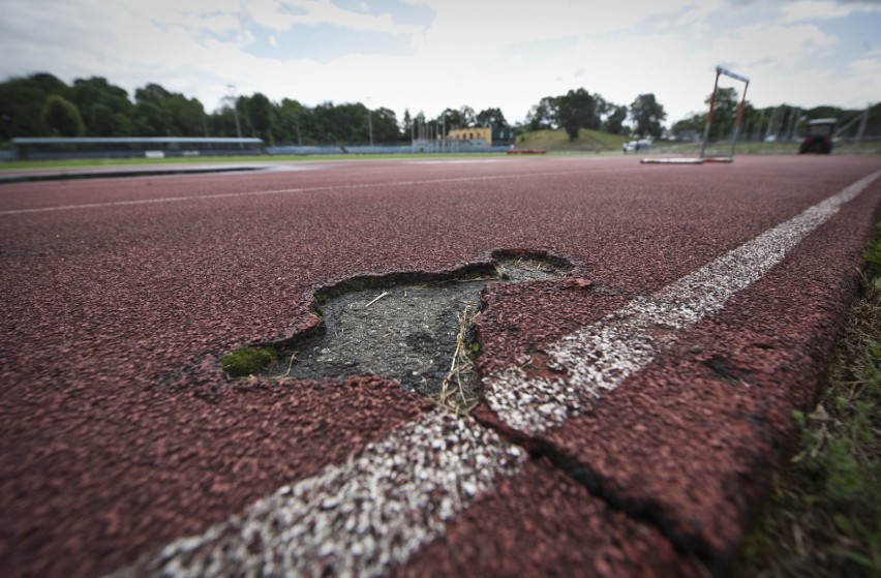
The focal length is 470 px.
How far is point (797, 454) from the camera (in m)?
0.37
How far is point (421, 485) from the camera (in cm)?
36.5
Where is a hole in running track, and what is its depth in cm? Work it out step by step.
Location: (404, 332)
Edge pixels: (228, 372), (569, 270)
Size in pixels = √((569 - 228)² + (372 - 270)²) = 356 px
Actual size ≈ 31.0 cm
Distance from the camera = focal length · actual size / size in pixels = 470 · 31.0 / 356 = 40.9 cm
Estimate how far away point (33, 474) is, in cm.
36.7
